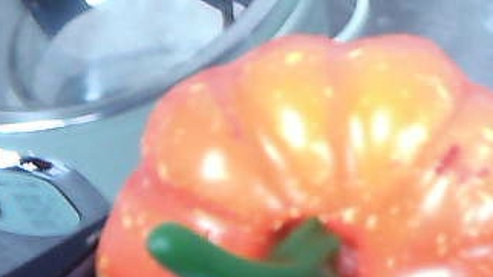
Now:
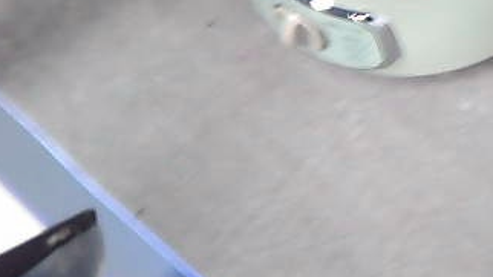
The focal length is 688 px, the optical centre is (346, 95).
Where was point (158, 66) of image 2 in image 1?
out of view
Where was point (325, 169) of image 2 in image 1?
out of view
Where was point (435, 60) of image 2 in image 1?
hidden
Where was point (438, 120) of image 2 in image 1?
out of view
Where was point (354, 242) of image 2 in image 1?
out of view
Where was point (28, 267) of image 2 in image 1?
on the gripper
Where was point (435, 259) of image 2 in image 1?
out of view
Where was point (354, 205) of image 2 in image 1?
out of view
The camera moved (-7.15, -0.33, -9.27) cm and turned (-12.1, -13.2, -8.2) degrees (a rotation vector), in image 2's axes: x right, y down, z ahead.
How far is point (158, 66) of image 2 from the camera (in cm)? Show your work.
In image 1: out of view, so can't triangulate
Estimated depth ≈ 55.0 cm
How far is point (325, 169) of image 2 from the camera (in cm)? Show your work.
In image 1: out of view, so can't triangulate
Estimated depth ≈ 49.6 cm
